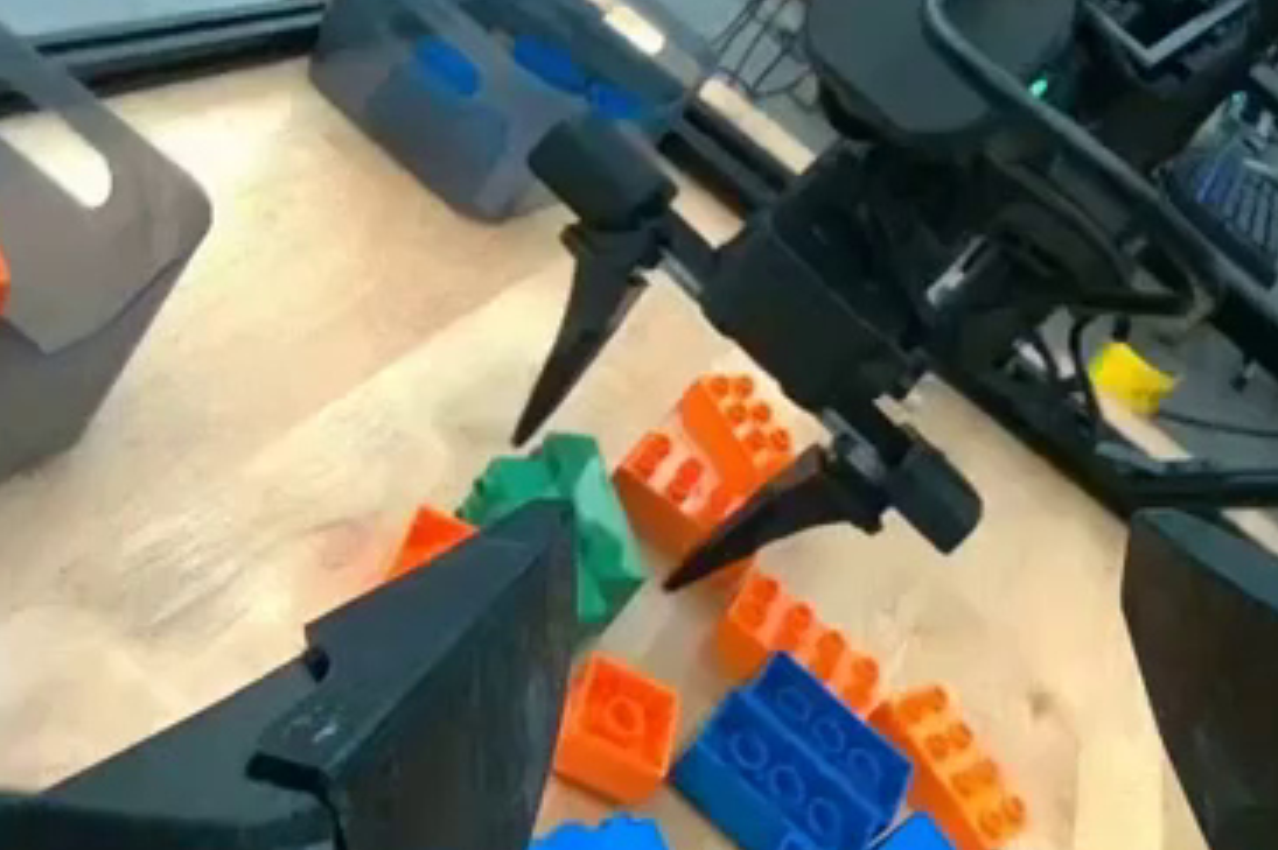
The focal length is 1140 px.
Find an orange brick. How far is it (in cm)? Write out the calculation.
Location: (617, 722)
Edges: (591, 790), (644, 675)
Apparent size = sqrt((644 - 591)**2 + (790 - 675)**2) = 127 px
Physical size ~ 3.8 cm
Depth = focal length * physical size / apparent size = 1140 * 3.8 / 127 = 34.1 cm
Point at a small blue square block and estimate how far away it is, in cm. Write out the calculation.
Location: (751, 774)
Edges: (736, 841), (814, 755)
Apparent size = sqrt((814 - 736)**2 + (841 - 755)**2) = 116 px
Physical size ~ 3.7 cm
Depth = focal length * physical size / apparent size = 1140 * 3.7 / 116 = 36.4 cm
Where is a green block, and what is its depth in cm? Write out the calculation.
Location: (565, 473)
Edges: (504, 458), (642, 581)
Apparent size = sqrt((642 - 504)**2 + (581 - 458)**2) = 185 px
Physical size ~ 6.3 cm
Depth = focal length * physical size / apparent size = 1140 * 6.3 / 185 = 38.8 cm
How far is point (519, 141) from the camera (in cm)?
51.7
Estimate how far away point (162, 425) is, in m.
0.35
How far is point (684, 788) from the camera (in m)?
0.36
